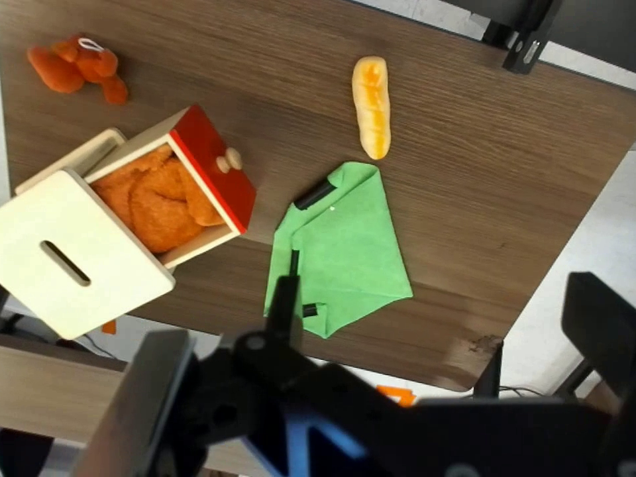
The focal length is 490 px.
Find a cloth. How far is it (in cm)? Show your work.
Location: (353, 245)
Endpoints: (269, 268), (395, 234)
Size in the image = sqrt((395 - 269)^2 + (268 - 234)^2) = 131 px
Actual size: about 16.4 cm
Distance = focal length * actual size / size in the image = 490 * 16.4 / 131 = 61.3 cm
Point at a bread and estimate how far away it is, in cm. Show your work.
Location: (371, 109)
Endpoints: (367, 56), (376, 159)
Size in the image = sqrt((376 - 367)^2 + (159 - 56)^2) = 103 px
Actual size: about 10.2 cm
Distance = focal length * actual size / size in the image = 490 * 10.2 / 103 = 48.5 cm
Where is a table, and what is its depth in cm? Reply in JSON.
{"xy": [491, 173], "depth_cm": 52.2}
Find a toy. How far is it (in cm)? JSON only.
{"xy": [82, 64], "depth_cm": 46.5}
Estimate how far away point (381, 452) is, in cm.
7.5
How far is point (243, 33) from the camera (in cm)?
46.1
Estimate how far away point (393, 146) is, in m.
0.51
